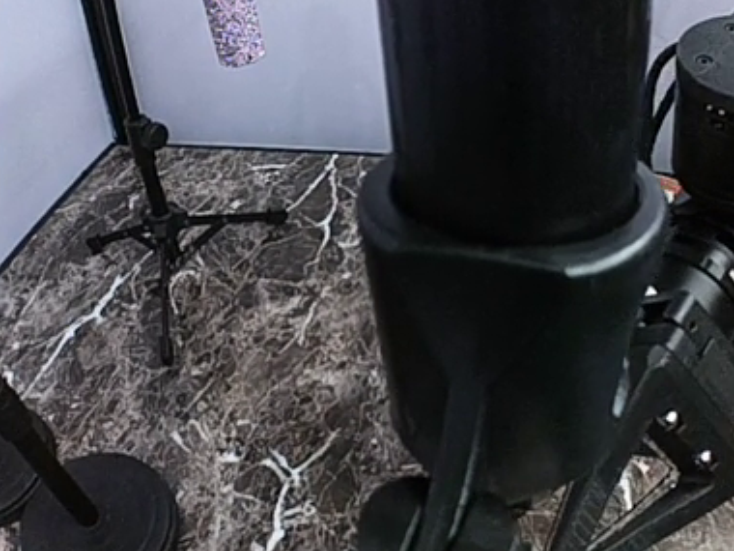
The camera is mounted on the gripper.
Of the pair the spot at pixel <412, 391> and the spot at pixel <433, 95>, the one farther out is the spot at pixel <412, 391>.
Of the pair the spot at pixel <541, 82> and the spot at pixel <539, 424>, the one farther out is the spot at pixel <539, 424>.
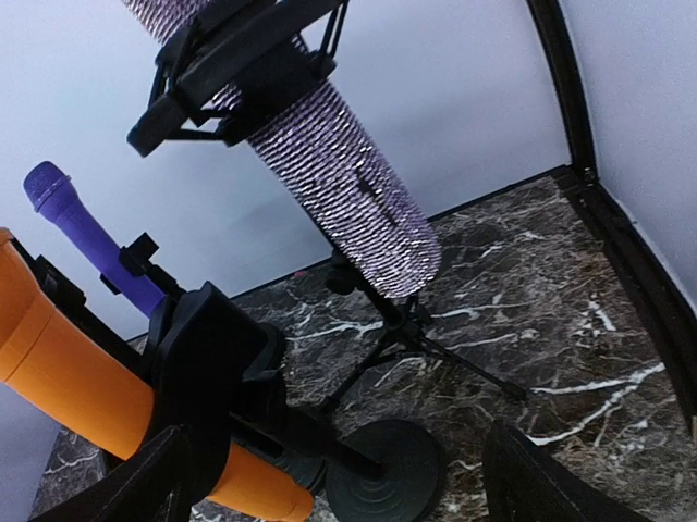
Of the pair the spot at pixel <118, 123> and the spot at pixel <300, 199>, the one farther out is the spot at pixel <118, 123>.
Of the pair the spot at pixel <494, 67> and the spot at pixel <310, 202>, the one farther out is the spot at pixel <494, 67>.
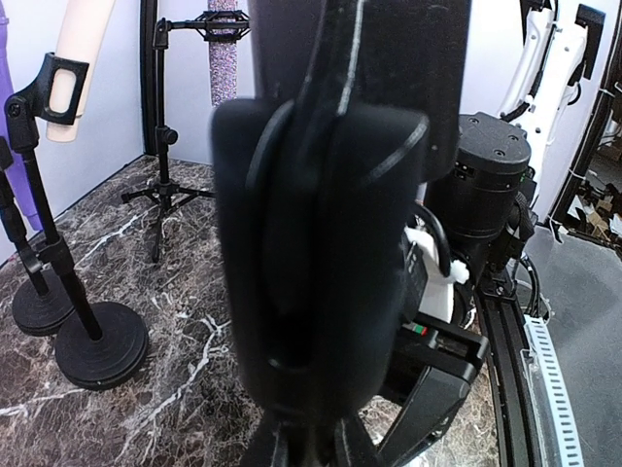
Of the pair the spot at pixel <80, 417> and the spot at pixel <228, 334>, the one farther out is the spot at pixel <228, 334>.
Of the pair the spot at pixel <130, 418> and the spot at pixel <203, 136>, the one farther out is the spot at pixel <203, 136>.
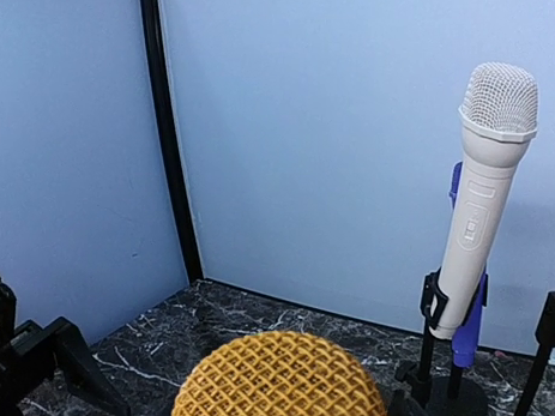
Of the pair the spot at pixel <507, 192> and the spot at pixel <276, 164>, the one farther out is the spot at pixel <276, 164>.
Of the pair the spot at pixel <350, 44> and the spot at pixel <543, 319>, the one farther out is the spot at pixel <350, 44>.
